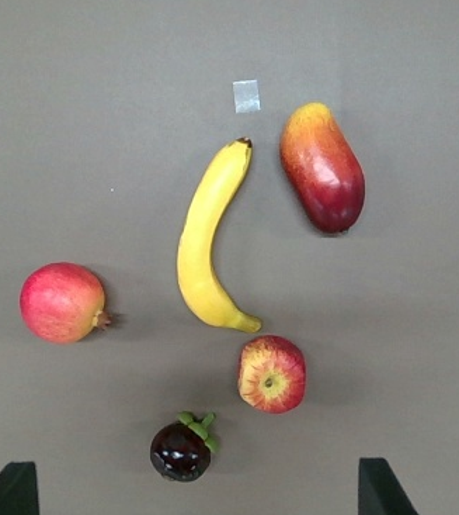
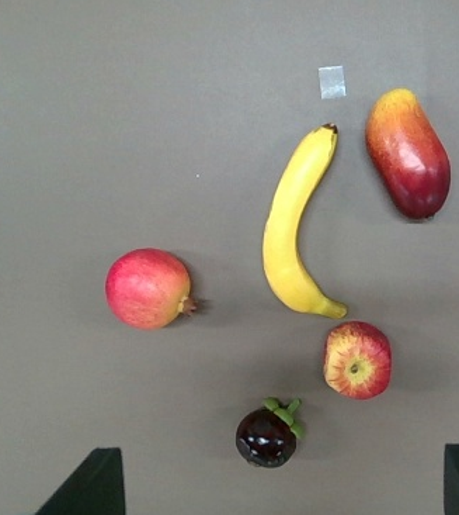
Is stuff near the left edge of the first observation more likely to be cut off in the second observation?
no
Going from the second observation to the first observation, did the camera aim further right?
yes
